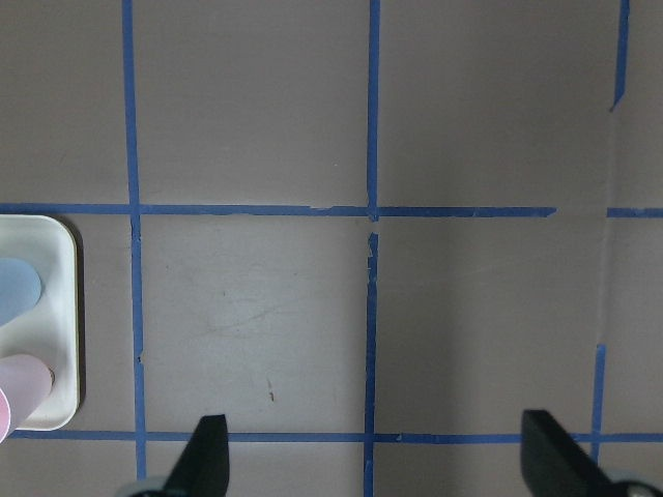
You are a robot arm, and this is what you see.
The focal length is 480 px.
- lens-to-point [210, 42] distance: 470 millimetres
- measured distance point [579, 442] to point [355, 307]: 280 millimetres
- 3D dist point [637, 294] to point [210, 42]: 500 millimetres
- estimated depth of point [355, 307]: 495 millimetres
- depth at point [503, 81]: 474 millimetres
